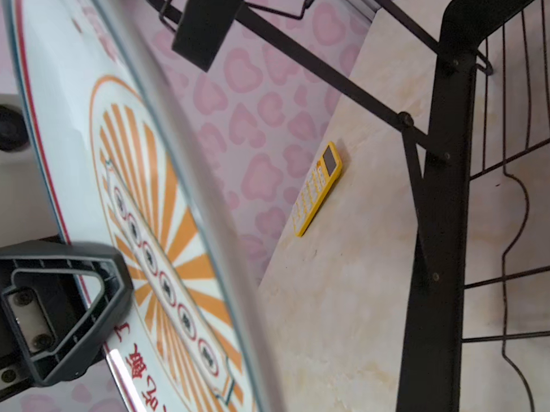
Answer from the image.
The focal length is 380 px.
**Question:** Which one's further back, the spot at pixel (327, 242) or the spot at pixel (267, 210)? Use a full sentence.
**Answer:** Between the spot at pixel (327, 242) and the spot at pixel (267, 210), the more distant from the lens is the spot at pixel (267, 210).

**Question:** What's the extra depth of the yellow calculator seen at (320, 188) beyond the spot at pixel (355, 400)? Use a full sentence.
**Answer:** Relative to the camera, the yellow calculator seen at (320, 188) is deeper than the spot at pixel (355, 400) by 10.2 inches.

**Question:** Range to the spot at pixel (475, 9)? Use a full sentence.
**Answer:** The estimated depth of the spot at pixel (475, 9) from the camera is 13.2 inches.

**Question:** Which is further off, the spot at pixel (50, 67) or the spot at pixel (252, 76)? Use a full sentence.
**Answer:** Ranking the spot at pixel (50, 67) and the spot at pixel (252, 76) by depth, the farther comes out as the spot at pixel (252, 76).

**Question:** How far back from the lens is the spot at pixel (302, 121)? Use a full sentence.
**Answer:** The range from the camera to the spot at pixel (302, 121) is 31.8 inches.

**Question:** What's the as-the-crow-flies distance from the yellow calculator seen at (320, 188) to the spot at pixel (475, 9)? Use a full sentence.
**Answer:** Taking depth into account, the yellow calculator seen at (320, 188) and the spot at pixel (475, 9) are 12.6 inches apart.

